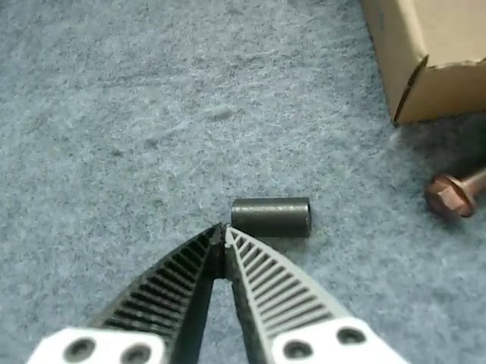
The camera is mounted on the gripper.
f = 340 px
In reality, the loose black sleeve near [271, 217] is 1.7 centimeters wide.
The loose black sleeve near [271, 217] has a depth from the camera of 14.7 centimeters.
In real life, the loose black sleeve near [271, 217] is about 3.5 centimeters long.
